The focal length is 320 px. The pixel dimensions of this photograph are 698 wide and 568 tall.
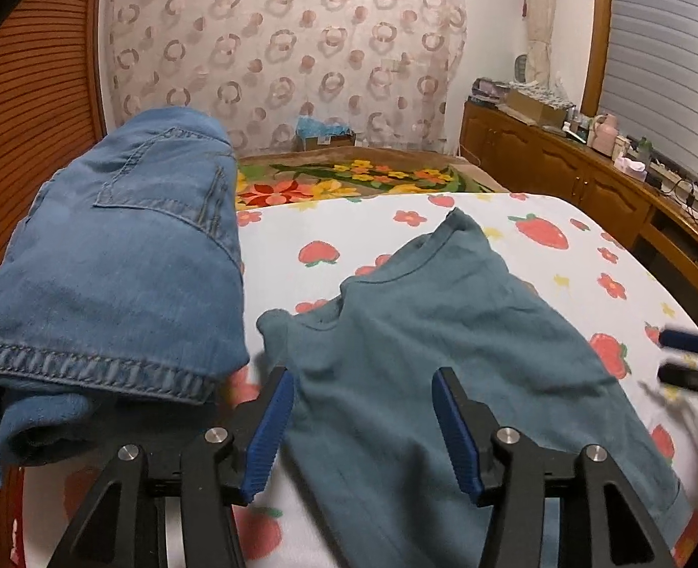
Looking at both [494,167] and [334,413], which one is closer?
[334,413]

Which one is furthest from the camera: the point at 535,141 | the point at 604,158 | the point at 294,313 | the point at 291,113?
the point at 291,113

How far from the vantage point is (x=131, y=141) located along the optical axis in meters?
0.184

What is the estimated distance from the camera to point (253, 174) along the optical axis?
44.36 inches

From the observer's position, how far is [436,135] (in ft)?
6.328

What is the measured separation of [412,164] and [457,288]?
4.012 feet

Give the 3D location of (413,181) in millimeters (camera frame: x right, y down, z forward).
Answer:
(247, -401, 1164)

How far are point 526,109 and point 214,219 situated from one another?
193.6cm

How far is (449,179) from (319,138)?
0.884 m

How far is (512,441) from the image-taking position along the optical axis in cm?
6.6

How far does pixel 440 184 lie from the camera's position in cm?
115.7

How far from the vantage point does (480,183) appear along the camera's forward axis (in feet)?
3.930

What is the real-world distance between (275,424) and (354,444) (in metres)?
0.050

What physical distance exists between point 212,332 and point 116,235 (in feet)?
0.182

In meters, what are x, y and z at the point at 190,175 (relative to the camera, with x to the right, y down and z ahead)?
(-0.087, -0.060, 0.150)

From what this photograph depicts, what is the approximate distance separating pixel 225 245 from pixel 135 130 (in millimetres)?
174

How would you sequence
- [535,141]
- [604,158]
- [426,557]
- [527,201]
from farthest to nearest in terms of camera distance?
1. [535,141]
2. [604,158]
3. [527,201]
4. [426,557]

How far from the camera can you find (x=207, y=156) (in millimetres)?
171

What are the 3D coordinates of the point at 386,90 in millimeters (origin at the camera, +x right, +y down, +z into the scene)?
(225, -1227, 1718)

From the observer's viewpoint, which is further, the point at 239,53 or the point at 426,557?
the point at 239,53

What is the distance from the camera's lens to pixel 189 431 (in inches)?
4.98

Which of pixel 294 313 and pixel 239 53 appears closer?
pixel 294 313

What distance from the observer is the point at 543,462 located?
0.057 metres
